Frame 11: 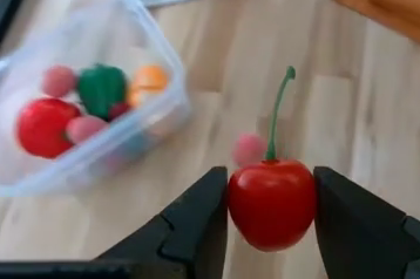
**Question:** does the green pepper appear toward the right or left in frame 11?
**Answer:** left

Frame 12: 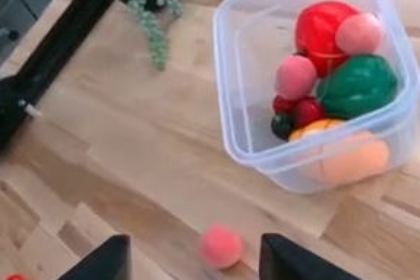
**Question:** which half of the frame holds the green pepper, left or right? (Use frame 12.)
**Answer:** right

